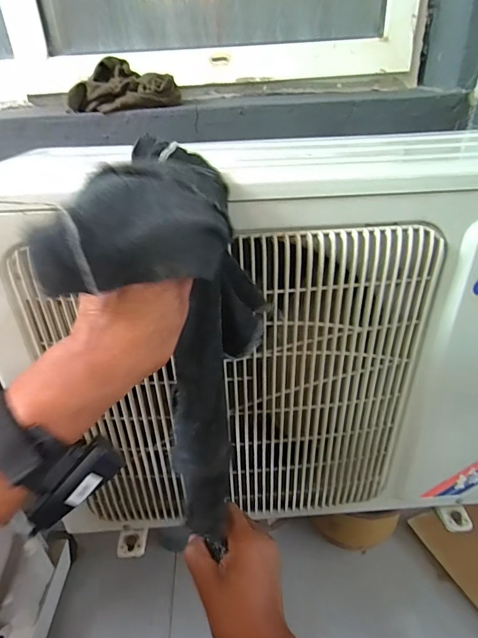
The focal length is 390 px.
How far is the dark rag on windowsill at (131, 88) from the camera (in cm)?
67.3
